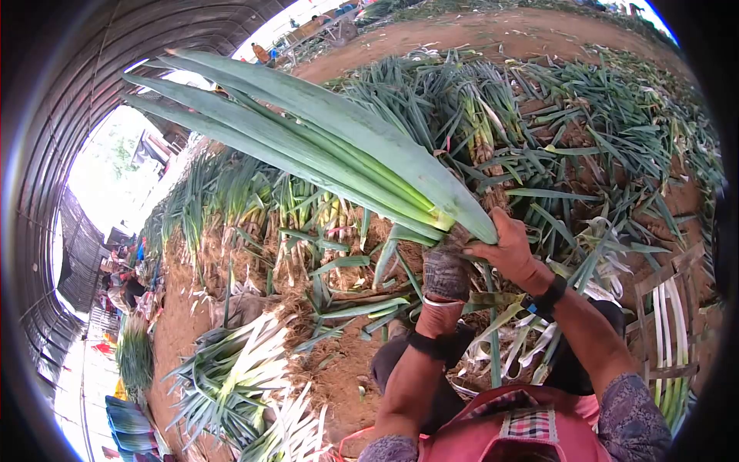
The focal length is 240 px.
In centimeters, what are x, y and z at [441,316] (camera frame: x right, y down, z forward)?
(9.0, 9.7, 28.5)

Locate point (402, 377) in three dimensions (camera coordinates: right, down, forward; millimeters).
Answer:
(41, 187, 285)

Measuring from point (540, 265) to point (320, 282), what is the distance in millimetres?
856

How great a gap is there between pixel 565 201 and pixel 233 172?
192.4 centimetres

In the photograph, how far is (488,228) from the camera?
277mm

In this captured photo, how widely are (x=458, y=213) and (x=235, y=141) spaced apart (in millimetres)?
280

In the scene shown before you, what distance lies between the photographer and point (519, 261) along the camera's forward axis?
277mm

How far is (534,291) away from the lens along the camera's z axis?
278 millimetres

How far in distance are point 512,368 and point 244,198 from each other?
159.1 centimetres

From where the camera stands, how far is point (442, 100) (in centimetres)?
102.8

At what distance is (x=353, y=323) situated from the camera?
85.9 centimetres

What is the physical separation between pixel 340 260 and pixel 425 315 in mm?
590

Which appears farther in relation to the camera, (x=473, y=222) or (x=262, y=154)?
(x=473, y=222)

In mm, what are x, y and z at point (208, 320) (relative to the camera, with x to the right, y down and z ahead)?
(-1200, 582, 1366)

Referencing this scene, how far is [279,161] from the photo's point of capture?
0.251 m

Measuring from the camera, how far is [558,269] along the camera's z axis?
22.31 inches

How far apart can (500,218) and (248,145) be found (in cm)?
32.6

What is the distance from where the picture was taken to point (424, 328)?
29.0 cm

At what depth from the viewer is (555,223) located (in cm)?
63.1
